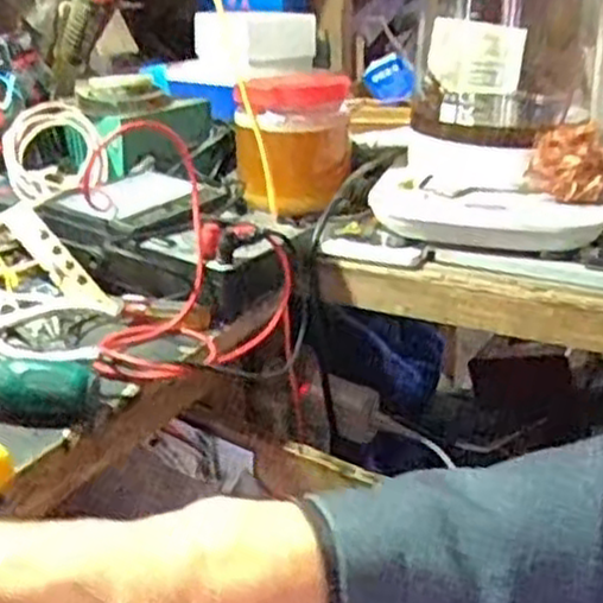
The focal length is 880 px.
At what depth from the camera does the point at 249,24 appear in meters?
0.857

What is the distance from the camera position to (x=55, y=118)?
74.7 centimetres

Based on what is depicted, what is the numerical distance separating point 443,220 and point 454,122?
94 millimetres

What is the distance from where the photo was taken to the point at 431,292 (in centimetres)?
61.4

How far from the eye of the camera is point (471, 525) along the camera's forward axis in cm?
32.7

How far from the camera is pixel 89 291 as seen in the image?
0.578 metres

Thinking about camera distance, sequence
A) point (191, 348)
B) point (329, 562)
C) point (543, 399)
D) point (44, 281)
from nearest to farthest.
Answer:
point (329, 562) → point (191, 348) → point (44, 281) → point (543, 399)

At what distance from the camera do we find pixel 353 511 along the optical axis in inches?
12.73

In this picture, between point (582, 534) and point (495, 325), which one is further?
point (495, 325)

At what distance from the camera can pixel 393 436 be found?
0.700 metres

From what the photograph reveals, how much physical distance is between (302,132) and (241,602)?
0.458 m

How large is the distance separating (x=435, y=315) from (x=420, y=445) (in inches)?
5.00

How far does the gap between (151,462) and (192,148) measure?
320 millimetres

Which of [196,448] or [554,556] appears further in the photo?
[196,448]

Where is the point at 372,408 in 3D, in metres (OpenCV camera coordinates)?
(0.056, 0.085, 0.704)

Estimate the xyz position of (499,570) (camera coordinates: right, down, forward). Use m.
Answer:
(0.070, 0.095, 0.319)

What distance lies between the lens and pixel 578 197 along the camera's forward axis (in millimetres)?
631

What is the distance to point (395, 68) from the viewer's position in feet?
2.900

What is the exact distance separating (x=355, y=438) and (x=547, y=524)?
0.376 m

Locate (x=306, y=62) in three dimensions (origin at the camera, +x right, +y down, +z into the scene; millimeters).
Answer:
(6, -258, 936)

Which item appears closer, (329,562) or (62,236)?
(329,562)

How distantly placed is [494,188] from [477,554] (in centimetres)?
38.5

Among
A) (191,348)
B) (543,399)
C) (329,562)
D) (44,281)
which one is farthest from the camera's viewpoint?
(543,399)
